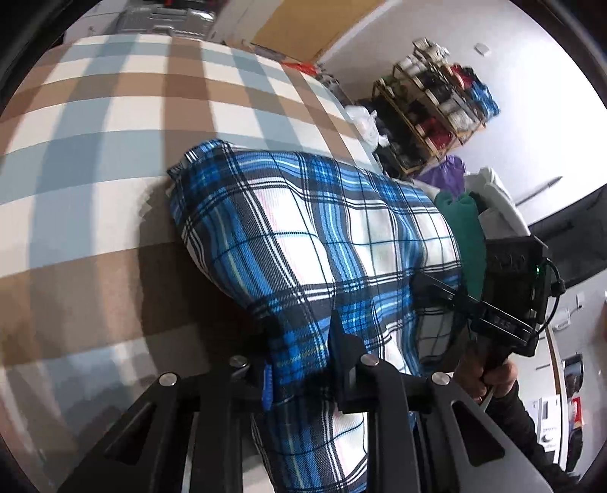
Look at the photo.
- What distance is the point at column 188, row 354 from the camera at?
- 11.2cm.
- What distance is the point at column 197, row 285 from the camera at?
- 12.9cm.
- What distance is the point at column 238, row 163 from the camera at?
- 10.5cm.
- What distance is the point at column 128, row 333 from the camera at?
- 9.5cm.
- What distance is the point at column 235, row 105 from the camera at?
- 20.3cm.
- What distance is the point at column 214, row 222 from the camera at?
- 9.5cm.
